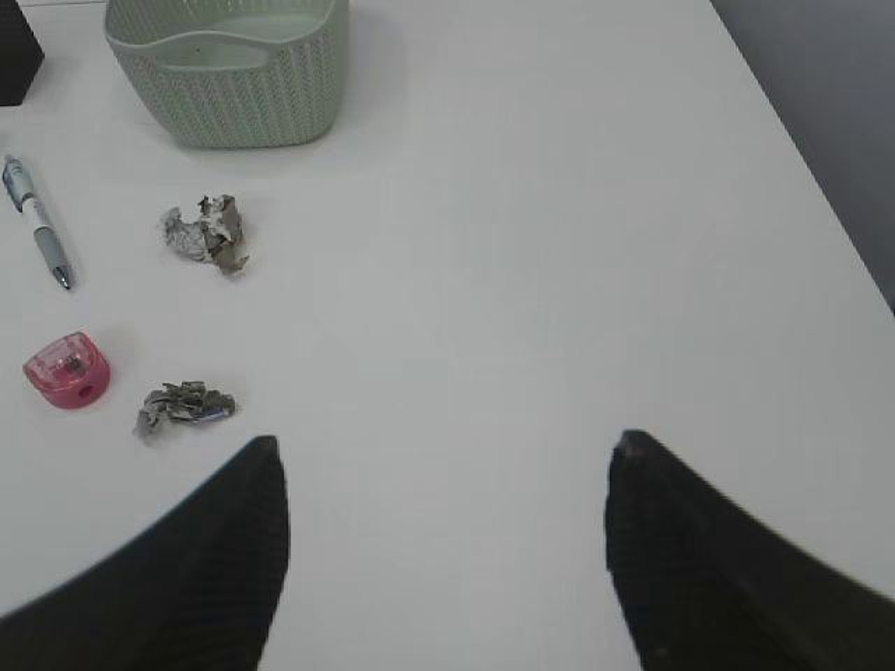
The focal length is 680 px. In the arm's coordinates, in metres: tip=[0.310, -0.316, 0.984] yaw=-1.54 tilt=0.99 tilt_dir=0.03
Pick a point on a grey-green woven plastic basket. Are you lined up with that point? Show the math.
Grey-green woven plastic basket: at (231, 71)
Spot straight below the gripper: (435, 633)
Offset right in the picture: about -0.127 m
Offset up in the picture: about 0.322 m
Picture right, in the arm's axes = (cos(yaw), sin(yaw)) = (cos(-1.54), sin(-1.54)) = (0.031, -1.000)
Picture up, in the arm's axes = (-sin(yaw), cos(yaw)) = (1.000, 0.031)
Move = offset right * picture right + offset up * picture up = -0.127 * (0.031, -1.000) + 0.322 * (1.000, 0.031) = (0.318, 0.137) m
Goal = tip + move = (0.310, -0.316) + (0.318, 0.137) = (0.628, -0.179) m
Distance to move = sqrt(0.318^2 + 0.137^2) = 0.346 m
Lined up (within 0.02 m)? 0.346 >= 0.02, so no
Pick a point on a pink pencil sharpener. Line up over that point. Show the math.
Pink pencil sharpener: at (65, 369)
Spot straight below the gripper: (435, 633)
Offset right in the picture: about -0.199 m
Offset up in the picture: about 0.134 m
Picture right, in the arm's axes = (cos(yaw), sin(yaw)) = (cos(-1.54), sin(-1.54)) = (0.031, -1.000)
Picture up, in the arm's axes = (-sin(yaw), cos(yaw)) = (1.000, 0.031)
Move = offset right * picture right + offset up * picture up = -0.199 * (0.031, -1.000) + 0.134 * (1.000, 0.031) = (0.128, 0.203) m
Goal = tip + move = (0.310, -0.316) + (0.128, 0.203) = (0.438, -0.113) m
Distance to move = sqrt(0.128^2 + 0.203^2) = 0.240 m
Lined up to begin with (within 0.02 m)? 0.240 >= 0.02, so no
